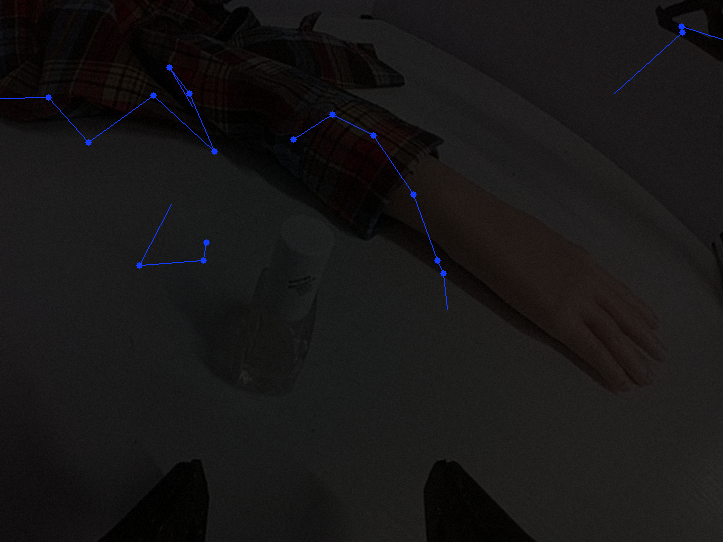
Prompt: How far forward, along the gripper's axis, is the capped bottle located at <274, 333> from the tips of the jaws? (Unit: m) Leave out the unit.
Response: 0.045

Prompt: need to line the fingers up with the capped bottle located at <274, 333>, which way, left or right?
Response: left

